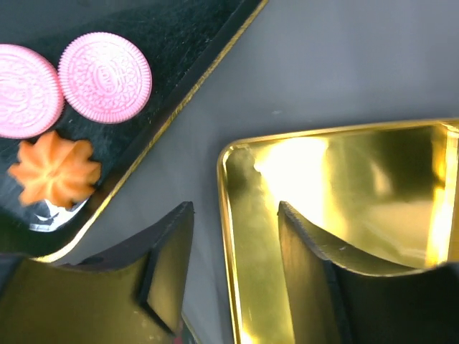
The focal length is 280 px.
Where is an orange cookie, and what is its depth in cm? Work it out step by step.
Pixel: (54, 171)
Edge pixels: (52, 202), (57, 133)
Size in pixels = sqrt((57 - 52)**2 + (202 - 133)**2) = 69 px
Actual size ~ 3.7 cm
Distance = focal length * actual size / size in pixels = 280 * 3.7 / 69 = 15.0 cm
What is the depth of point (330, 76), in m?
0.17
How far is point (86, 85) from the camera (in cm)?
14.1
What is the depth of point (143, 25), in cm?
14.7
